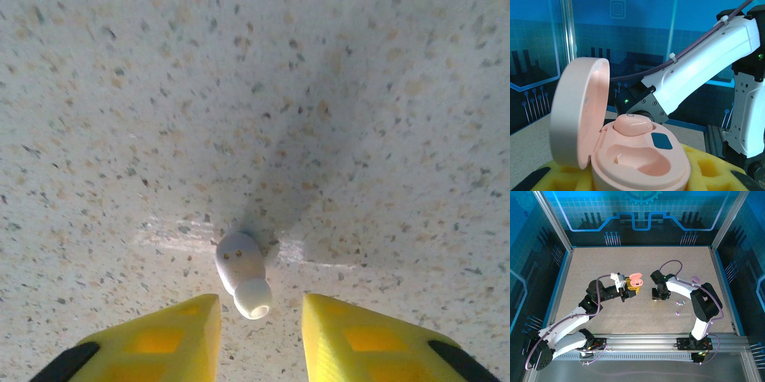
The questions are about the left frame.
> Guess how far the white earbud at column 241, row 274 is from the lens.
4 inches
> Is the spot at pixel column 479, row 41 farther from the camera than the spot at pixel column 223, row 195, or is it the other way around?
the spot at pixel column 223, row 195
> How far away from the viewer does the table at column 358, row 119 sit?
3 inches
> What's the distance from my viewpoint to the spot at pixel column 491, row 20?
3 inches
> Identify the one closer to the camera: the spot at pixel column 49, row 251 or the spot at pixel column 387, row 67.
the spot at pixel column 387, row 67
> Give an estimate of the distance between the table at column 358, row 119 and the white earbud at column 241, row 274.
2 inches
> How far is the spot at pixel column 425, row 120 from me, looking through this camera?
3 inches
> Estimate, in the real 3D scene, the distance from the spot at pixel column 387, row 67 to the spot at pixel column 49, row 251.
5 inches
